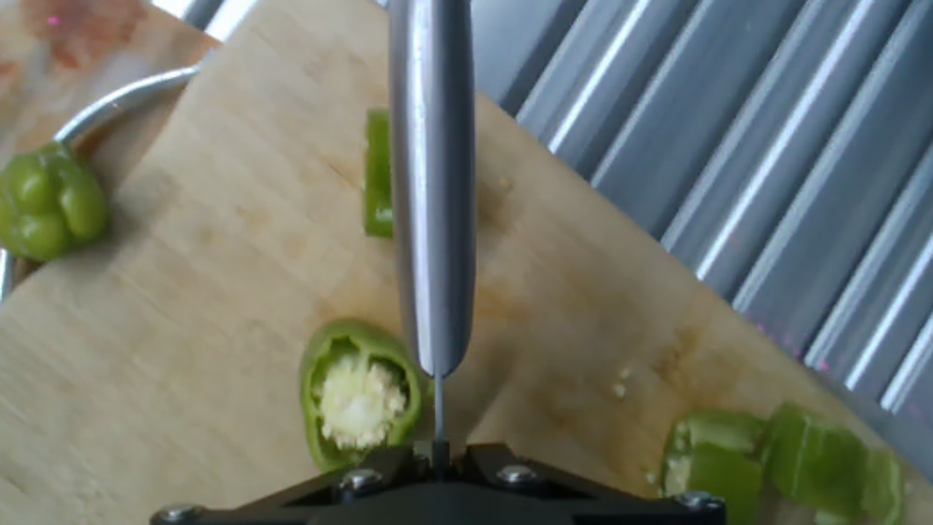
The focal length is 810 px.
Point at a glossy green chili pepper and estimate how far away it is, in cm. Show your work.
Pixel: (375, 196)
Opposite edges: (378, 110), (378, 235)
Apparent size = 235 - 110 = 125 px
True size: about 4.5 cm
Distance = focal length * true size / apparent size = 810 * 4.5 / 125 = 29.2 cm
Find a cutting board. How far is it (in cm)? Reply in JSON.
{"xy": [110, 411], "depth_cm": 28.7}
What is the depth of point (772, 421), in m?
0.311
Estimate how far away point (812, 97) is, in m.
0.334
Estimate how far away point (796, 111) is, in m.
0.333
